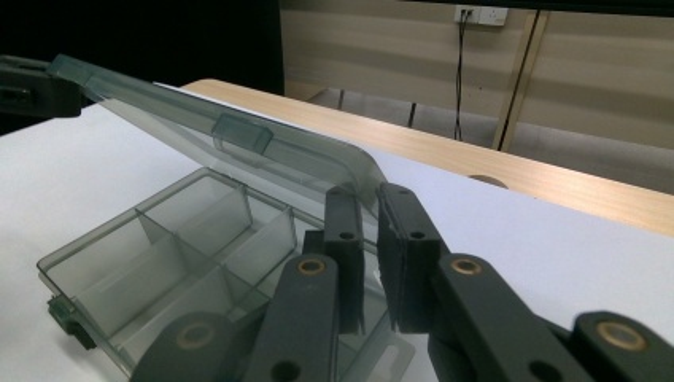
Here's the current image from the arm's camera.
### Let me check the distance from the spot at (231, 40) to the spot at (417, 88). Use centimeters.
77.0

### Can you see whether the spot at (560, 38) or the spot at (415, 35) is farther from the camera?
spot at (415, 35)

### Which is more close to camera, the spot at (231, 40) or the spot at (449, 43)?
spot at (231, 40)

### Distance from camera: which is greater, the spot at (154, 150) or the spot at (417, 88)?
spot at (417, 88)

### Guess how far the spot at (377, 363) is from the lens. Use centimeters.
15.9

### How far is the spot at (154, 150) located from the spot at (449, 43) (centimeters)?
122.1

